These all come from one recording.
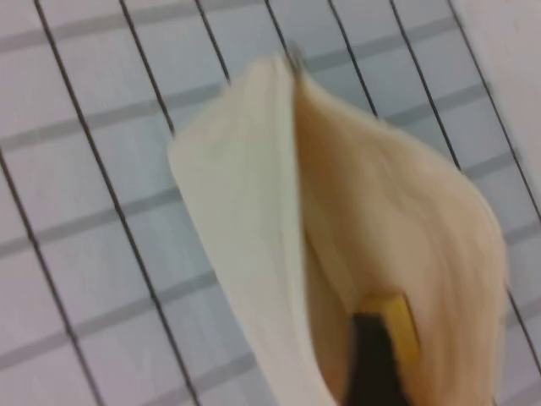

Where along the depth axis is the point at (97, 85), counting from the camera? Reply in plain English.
Approximately 289 mm.
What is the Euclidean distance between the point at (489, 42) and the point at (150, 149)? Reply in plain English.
I get 259 mm.
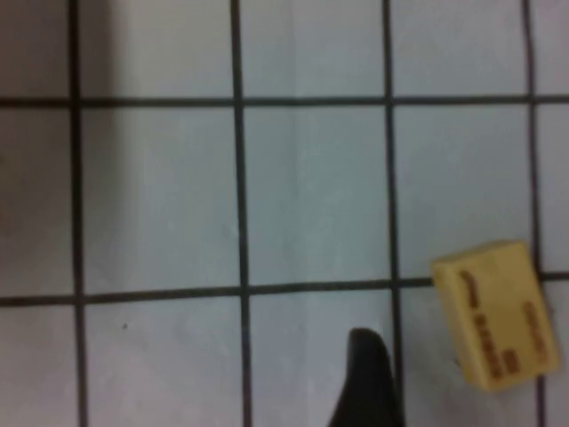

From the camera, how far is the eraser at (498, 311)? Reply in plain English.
The eraser at (498, 311) sits about 157 mm away.
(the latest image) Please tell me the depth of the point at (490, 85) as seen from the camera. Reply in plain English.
It's about 167 mm away.
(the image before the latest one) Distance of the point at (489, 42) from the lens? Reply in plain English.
Maybe 377 mm.
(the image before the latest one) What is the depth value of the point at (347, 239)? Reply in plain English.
Somewhere near 291 mm.
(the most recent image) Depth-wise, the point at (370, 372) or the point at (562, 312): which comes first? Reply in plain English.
The point at (370, 372), I think.
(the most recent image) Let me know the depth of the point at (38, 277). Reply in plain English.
Roughly 151 mm from the viewpoint.
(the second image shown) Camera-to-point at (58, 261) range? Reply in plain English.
Somewhere near 151 mm.
